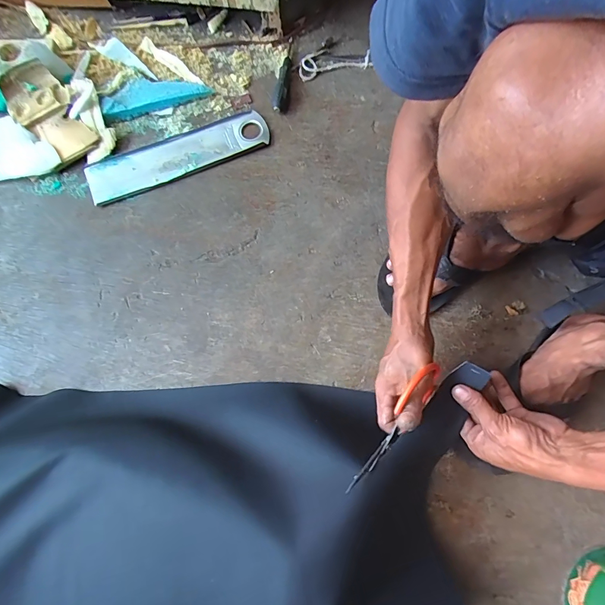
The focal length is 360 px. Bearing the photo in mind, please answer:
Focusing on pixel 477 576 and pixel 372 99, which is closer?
pixel 477 576

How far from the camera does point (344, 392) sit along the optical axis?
528 mm

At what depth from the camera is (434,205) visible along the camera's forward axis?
1.325 feet

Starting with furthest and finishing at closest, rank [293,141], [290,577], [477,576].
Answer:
[293,141] > [477,576] > [290,577]

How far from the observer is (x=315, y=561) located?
366mm

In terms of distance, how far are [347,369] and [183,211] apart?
1.187 feet

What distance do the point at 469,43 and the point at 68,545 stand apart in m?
0.582

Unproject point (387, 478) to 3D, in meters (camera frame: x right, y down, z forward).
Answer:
(0.096, 0.199, 0.411)

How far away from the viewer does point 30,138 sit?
583 mm

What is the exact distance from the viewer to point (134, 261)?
0.574 m

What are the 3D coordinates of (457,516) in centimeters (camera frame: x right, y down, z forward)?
(21.2, 29.3, 49.8)

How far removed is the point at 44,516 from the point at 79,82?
0.632 m

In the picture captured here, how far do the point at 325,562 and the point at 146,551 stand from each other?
0.189 meters

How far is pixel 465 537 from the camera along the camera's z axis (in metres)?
0.493

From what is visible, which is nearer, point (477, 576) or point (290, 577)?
point (290, 577)

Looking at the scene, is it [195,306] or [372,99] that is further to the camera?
[372,99]

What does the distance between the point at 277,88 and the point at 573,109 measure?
0.563 m

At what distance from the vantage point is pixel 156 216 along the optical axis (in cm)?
58.9

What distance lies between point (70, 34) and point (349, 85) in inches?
19.85

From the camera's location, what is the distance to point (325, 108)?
62.3 centimetres

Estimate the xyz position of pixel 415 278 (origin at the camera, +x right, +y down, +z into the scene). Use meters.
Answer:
(0.131, -0.028, 0.423)

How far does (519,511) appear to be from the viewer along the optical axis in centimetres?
50.0

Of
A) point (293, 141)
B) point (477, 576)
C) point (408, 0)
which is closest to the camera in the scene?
point (408, 0)
